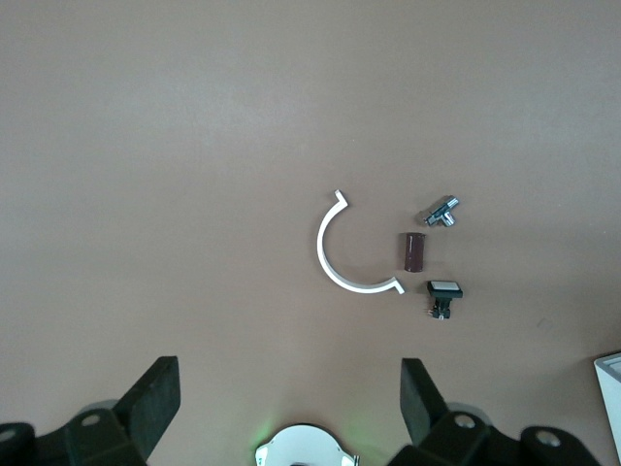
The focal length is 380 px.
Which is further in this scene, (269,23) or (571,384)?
(571,384)

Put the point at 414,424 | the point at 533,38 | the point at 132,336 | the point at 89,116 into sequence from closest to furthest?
1. the point at 414,424
2. the point at 533,38
3. the point at 89,116
4. the point at 132,336

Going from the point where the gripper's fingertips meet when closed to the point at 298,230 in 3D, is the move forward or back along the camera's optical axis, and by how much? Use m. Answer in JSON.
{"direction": "forward", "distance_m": 0.470}

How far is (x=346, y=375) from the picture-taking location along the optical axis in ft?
2.233

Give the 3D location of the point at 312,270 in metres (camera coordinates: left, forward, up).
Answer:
(0.001, 0.646, -0.057)

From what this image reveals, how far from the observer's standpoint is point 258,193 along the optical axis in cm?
62.7

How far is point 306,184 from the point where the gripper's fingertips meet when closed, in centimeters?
47.7

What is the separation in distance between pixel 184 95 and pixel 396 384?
0.615m

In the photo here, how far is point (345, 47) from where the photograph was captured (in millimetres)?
571

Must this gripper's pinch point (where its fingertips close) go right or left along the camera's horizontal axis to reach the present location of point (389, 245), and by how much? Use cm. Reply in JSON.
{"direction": "right", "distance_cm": 13.7}

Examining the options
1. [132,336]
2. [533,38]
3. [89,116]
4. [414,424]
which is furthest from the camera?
[132,336]

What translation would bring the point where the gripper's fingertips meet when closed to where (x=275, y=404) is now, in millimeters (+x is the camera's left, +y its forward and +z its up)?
(62, 539, -252)

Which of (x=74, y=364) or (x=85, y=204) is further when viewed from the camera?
(x=74, y=364)

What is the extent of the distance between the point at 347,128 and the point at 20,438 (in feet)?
1.839

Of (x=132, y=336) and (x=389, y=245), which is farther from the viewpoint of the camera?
(x=132, y=336)

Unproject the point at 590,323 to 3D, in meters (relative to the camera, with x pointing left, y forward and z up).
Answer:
(-0.467, 0.629, -0.146)

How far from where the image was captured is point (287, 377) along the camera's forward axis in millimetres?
691

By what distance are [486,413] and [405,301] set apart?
26.2 centimetres

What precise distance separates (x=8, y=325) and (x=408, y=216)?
772 millimetres

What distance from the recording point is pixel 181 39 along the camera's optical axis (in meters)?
0.587

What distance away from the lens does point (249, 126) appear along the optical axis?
1.989 ft

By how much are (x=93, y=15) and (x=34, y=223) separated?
1.211 ft

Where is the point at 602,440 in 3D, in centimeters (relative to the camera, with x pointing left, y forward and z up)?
(-51.5, 66.8, -36.2)

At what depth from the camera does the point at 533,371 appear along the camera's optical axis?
65.3cm

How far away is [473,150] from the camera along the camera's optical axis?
588 millimetres

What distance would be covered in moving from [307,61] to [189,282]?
0.420m

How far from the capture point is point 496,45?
555mm
